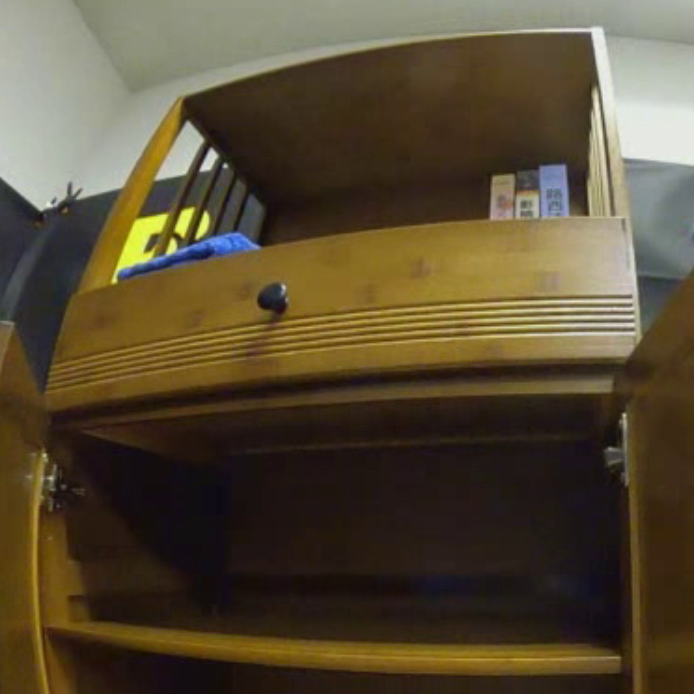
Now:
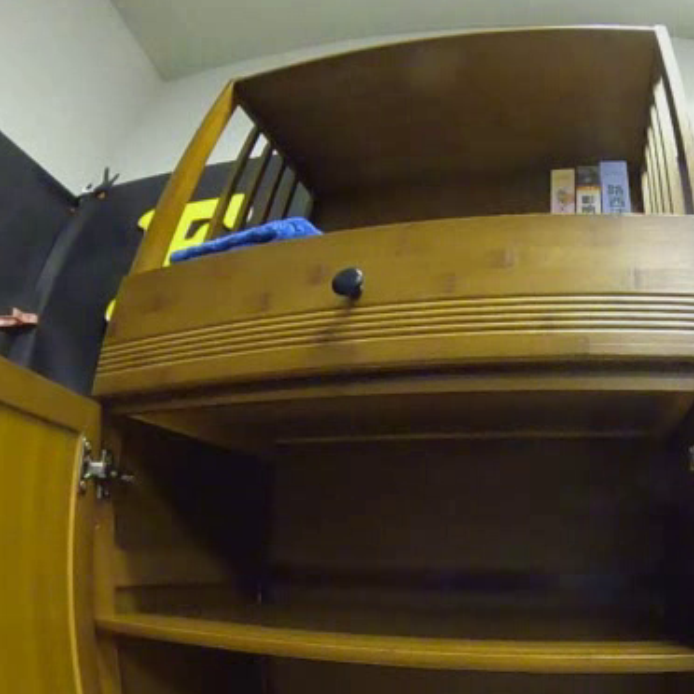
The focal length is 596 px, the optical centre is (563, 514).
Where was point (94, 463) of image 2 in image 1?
[47, 477]
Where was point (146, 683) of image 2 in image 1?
[102, 690]
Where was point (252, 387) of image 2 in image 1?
[189, 400]
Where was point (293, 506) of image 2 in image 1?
[243, 515]
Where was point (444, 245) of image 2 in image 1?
[369, 256]
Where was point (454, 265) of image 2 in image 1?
[377, 276]
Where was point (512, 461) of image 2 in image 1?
[452, 467]
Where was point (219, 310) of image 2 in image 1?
[157, 327]
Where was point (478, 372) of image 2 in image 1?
[398, 380]
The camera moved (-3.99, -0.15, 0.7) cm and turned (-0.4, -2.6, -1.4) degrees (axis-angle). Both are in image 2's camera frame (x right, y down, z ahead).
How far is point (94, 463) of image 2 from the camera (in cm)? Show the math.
In image 1: (47, 477)
Lens distortion: too large to triangulate
Depth by eye ≈ 42.7 cm
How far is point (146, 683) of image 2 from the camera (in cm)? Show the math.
In image 1: (102, 690)
Lens distortion: too large to triangulate
Depth by eye ≈ 48.6 cm
